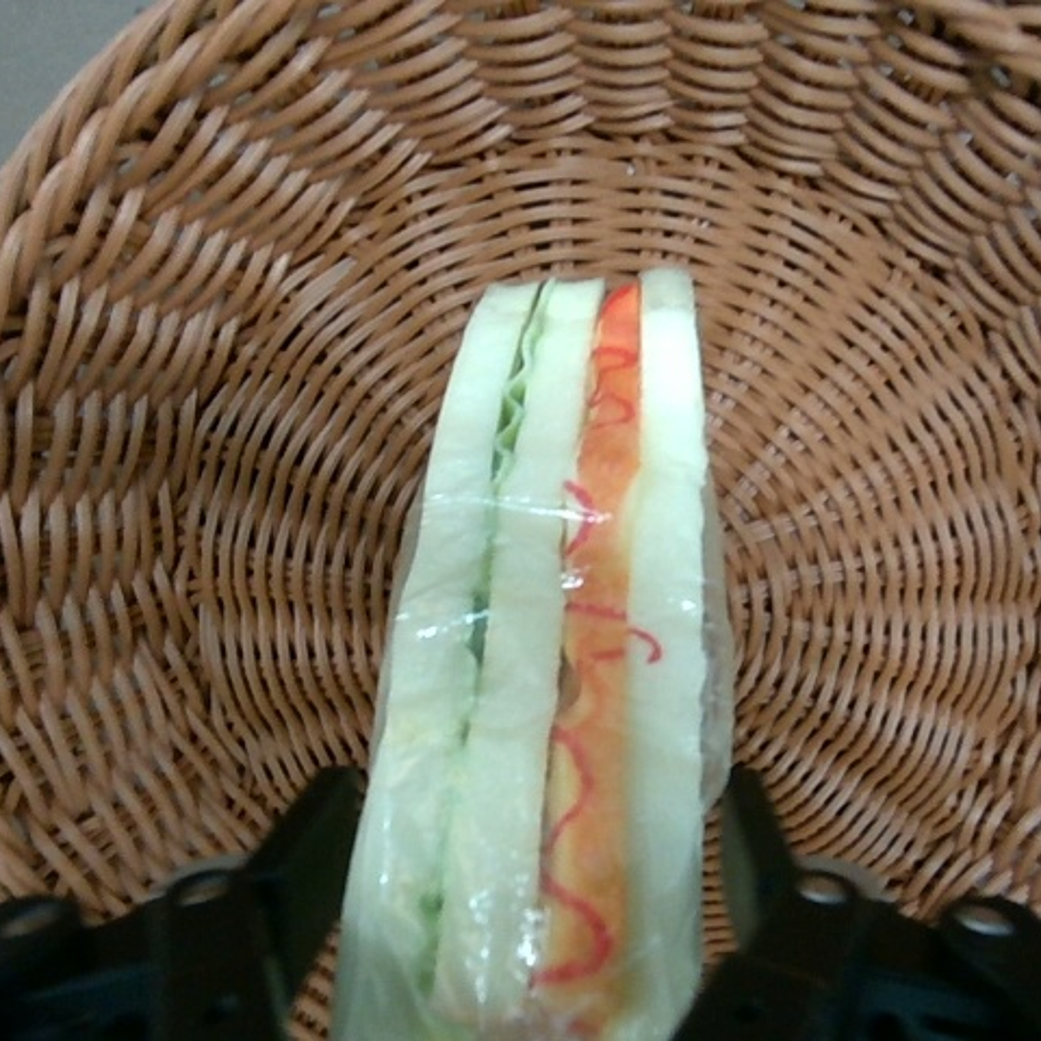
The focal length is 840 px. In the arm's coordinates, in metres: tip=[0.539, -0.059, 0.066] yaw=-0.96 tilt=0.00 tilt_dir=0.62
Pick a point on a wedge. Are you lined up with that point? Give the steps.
Wedge: pixel (525, 716)
Where the gripper would land: (544, 801)
Error right in the picture ≈ 0.000 m
Error up in the picture ≈ 0.032 m
Picture right, in the arm's axes = (cos(yaw), sin(yaw)) = (cos(-0.96), sin(-0.96)) = (0.574, -0.819)
Picture up, in the arm's axes = (-sin(yaw), cos(yaw)) = (0.819, 0.574)
Move = error right × picture right + error up × picture up = 0.000 × (0.574, -0.819) + 0.032 × (0.819, 0.574) = (0.026, 0.018) m
Target = tip + move = (0.539, -0.059) + (0.026, 0.018) = (0.565, -0.041) m
Length of the move = √(0.026² + 0.018²) = 0.032 m
Lined up (within 0.02 m)? 0.032 ≥ 0.02, so no
